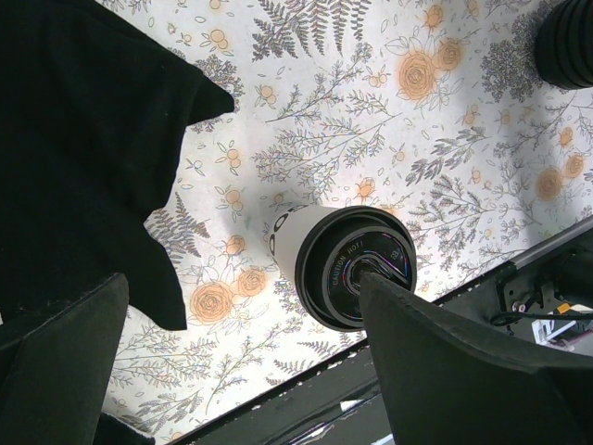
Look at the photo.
Distance of the cup seen at (332, 245) from the gripper fingertips in inches? No need to be exact.
Looks like 5 inches.

